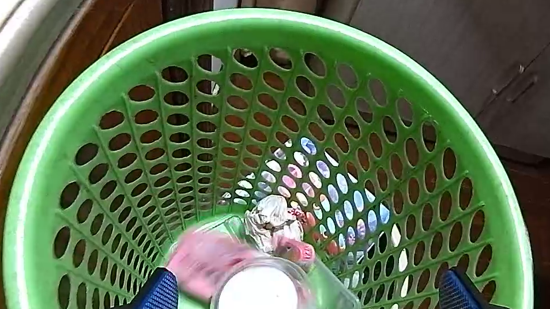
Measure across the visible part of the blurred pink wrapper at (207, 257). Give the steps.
Physical size ≈ 6.0 cm
Opposite edges: (184, 233), (225, 276)
Size in the image = sqrt((225 - 184)^2 + (276 - 233)^2) = 59 px
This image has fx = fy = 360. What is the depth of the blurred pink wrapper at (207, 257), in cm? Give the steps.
Depth = focal length * physical size / size in the image = 360 * 6.0 / 59 = 36.6 cm
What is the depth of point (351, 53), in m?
0.216
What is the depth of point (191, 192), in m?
0.310
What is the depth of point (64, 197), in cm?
14.5
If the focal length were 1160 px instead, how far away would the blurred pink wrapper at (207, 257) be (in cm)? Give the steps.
Depth = focal length * physical size / size in the image = 1160 * 6.0 / 59 = 118.0 cm
